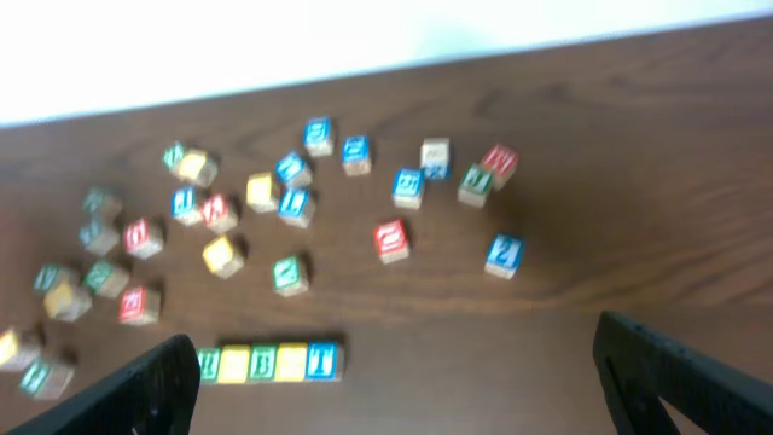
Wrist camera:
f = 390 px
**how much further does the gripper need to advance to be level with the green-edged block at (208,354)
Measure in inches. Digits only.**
9.1

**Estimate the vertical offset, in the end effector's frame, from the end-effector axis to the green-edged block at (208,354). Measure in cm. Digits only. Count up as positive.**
-22.6

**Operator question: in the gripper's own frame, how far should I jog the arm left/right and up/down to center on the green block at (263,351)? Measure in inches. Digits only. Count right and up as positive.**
(-4.8, -8.5)

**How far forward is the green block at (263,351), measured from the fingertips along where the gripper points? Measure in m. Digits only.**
0.228

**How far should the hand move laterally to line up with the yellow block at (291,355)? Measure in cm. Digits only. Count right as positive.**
-9.1

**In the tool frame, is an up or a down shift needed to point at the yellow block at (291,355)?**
down

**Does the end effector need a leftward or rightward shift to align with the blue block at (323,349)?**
left

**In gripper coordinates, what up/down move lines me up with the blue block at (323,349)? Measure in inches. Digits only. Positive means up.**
-8.2

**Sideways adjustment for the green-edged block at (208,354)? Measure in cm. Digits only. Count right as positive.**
-18.1

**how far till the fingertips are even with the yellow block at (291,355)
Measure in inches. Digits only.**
8.7

